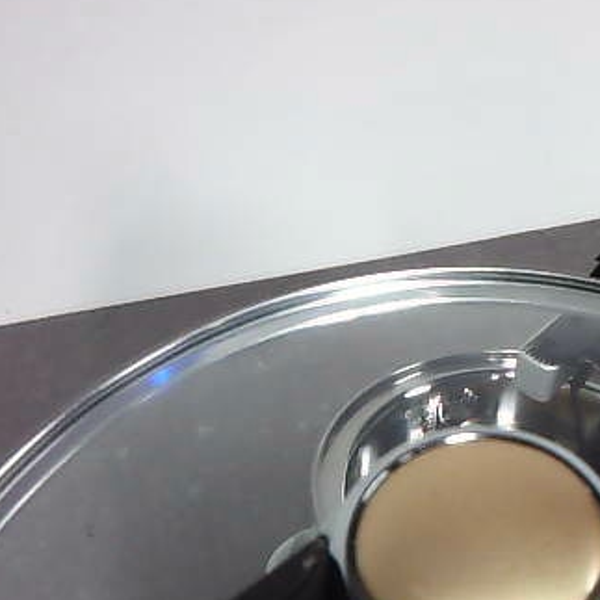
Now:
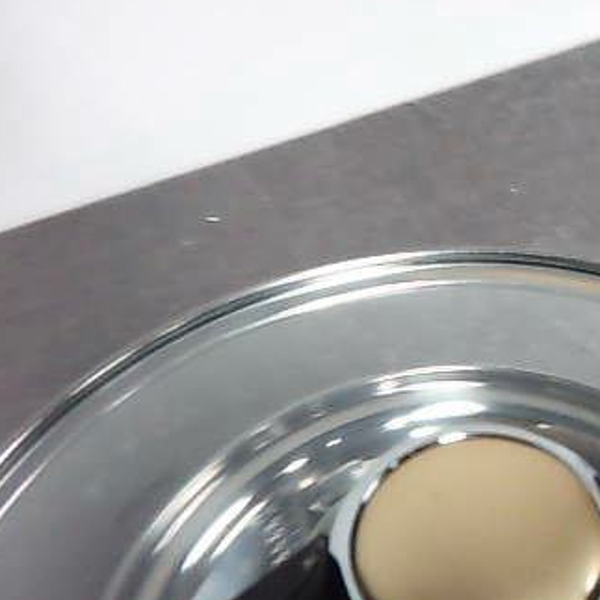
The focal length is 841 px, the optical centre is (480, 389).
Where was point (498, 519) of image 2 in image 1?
moved
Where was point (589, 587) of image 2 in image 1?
moved
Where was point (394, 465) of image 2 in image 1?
moved
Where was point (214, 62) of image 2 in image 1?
[412, 182]
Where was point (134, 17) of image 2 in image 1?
[369, 149]
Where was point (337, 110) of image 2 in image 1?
[486, 225]
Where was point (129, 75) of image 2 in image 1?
[357, 184]
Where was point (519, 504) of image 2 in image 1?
moved
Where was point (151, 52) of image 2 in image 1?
[374, 172]
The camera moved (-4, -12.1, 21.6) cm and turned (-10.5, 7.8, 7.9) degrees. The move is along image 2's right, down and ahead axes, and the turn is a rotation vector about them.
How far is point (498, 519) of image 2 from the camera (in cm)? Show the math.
Same point in image 1: it moved, so can't triangulate
Depth ≈ 11.9 cm
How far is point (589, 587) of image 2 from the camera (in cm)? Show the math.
Same point in image 1: it moved, so can't triangulate
Depth ≈ 11.4 cm
